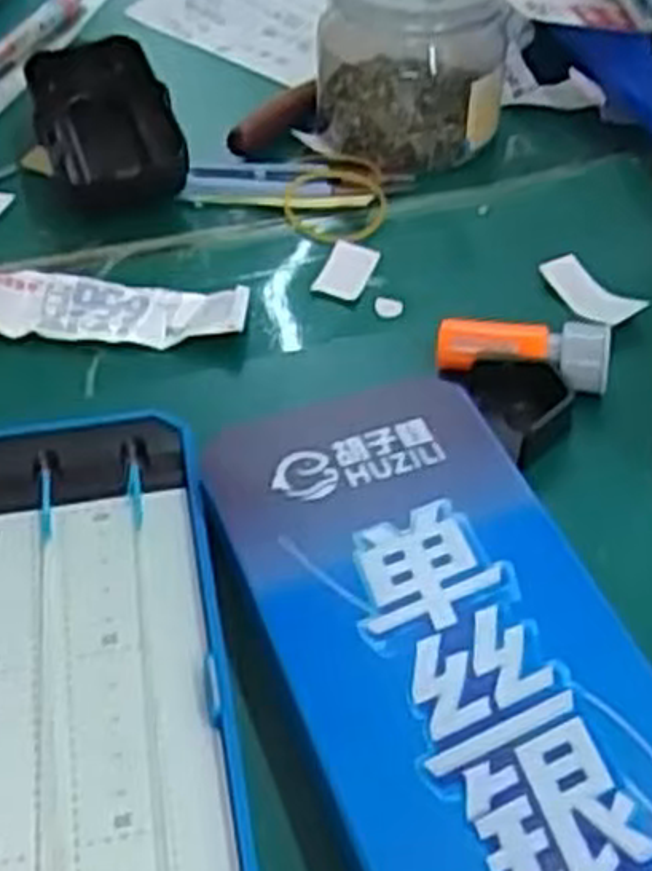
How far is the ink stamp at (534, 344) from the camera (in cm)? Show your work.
Edges: (436, 334), (609, 362)
Physical size ≈ 6.0 cm
Apparent size = √((609 - 436)² + (362 - 334)²) = 175 px
Focal length ≈ 1160 px
Distance = focal length × physical size / apparent size = 1160 × 6.0 / 175 = 39.8 cm
